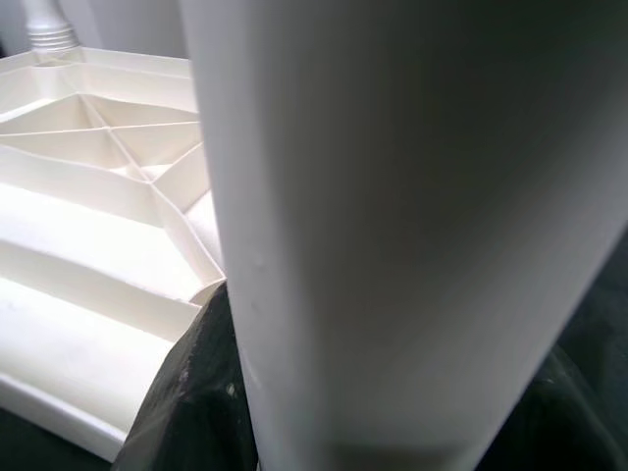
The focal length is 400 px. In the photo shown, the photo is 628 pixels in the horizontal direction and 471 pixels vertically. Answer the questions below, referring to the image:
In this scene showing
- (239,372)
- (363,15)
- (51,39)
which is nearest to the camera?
(363,15)

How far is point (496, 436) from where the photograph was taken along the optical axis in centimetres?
6.1

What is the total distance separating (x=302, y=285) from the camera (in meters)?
0.05

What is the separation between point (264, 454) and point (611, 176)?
0.07 m

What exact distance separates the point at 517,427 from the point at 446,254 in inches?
1.28

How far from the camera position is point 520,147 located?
44 mm

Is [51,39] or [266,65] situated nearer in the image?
[266,65]

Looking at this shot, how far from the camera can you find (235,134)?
0.169 ft

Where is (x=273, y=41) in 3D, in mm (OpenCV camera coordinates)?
(-4, -21, 43)

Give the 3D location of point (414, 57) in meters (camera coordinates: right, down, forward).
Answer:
(0.010, -0.018, 0.040)

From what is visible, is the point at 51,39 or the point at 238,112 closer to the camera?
the point at 238,112

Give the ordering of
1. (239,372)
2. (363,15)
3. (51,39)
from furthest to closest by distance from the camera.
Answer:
(51,39) → (239,372) → (363,15)

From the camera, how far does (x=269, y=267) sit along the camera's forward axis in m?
0.06

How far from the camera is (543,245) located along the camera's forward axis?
2.03 inches

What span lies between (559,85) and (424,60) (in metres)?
0.01

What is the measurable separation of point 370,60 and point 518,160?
2.0cm

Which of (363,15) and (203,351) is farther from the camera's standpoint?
(203,351)

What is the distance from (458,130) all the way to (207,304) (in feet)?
0.17

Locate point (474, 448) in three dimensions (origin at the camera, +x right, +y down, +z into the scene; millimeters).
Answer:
(25, 34, 61)

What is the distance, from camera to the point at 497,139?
0.142 ft

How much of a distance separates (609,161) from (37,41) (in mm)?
507

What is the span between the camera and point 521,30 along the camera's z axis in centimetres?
3.8

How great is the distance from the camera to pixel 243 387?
2.40 inches
